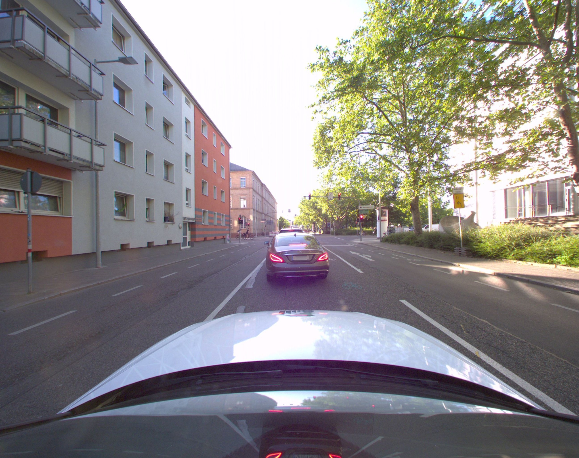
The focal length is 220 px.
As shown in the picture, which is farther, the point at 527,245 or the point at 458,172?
the point at 458,172

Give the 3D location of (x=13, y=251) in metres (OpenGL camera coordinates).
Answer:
(-8.43, -0.70, -6.52)

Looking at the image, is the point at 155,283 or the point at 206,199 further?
the point at 206,199

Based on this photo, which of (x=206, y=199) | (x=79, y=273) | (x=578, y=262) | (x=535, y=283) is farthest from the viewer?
(x=206, y=199)

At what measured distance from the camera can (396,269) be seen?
26.6 feet

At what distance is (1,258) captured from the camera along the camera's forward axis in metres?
6.24

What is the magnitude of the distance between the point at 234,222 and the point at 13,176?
1498 inches

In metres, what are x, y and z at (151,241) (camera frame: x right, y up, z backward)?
(-8.34, -0.79, -12.69)

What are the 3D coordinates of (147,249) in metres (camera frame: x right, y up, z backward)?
(-8.57, -1.23, -12.68)

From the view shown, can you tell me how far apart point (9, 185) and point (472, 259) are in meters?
17.4

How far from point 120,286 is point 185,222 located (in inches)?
470

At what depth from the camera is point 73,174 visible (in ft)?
27.2

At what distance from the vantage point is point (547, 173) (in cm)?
791

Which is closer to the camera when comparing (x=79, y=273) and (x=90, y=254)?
(x=79, y=273)

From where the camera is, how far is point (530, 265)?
776 centimetres

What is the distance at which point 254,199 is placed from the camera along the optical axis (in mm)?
47333

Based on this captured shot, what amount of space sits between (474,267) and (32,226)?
1552 cm

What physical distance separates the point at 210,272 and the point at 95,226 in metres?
5.57

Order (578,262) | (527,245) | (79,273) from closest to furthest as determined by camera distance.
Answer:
1. (578,262)
2. (79,273)
3. (527,245)

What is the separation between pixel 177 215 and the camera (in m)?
15.5

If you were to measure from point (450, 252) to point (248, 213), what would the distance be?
123ft

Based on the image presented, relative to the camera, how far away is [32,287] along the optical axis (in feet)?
20.1

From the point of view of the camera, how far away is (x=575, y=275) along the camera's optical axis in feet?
20.8
